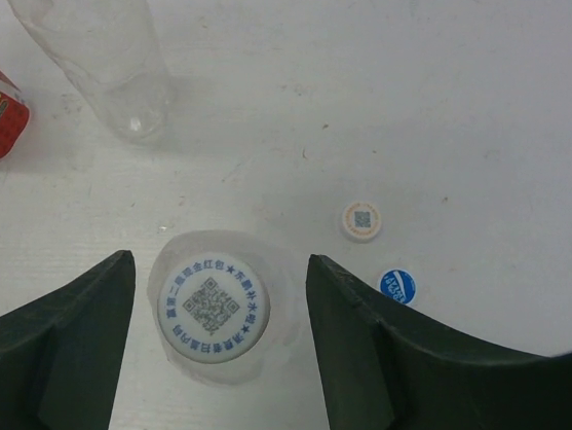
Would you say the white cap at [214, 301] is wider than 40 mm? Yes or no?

No.

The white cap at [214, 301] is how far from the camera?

12 cm.

